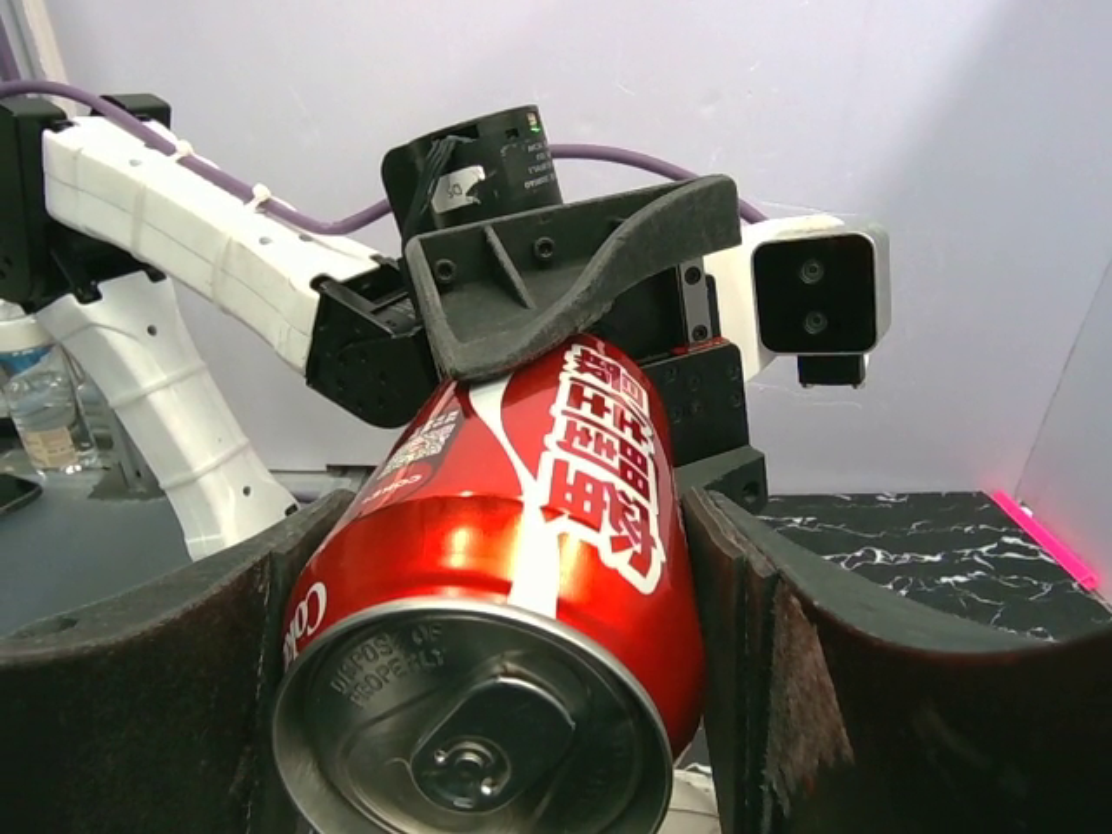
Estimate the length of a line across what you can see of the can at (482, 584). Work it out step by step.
True size ≈ 6.1 cm
Endpoints: (296, 584), (692, 584)
Apparent size = 692 - 296 = 396 px
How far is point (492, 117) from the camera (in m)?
0.257
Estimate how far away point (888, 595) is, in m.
0.089
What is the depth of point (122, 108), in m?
0.370
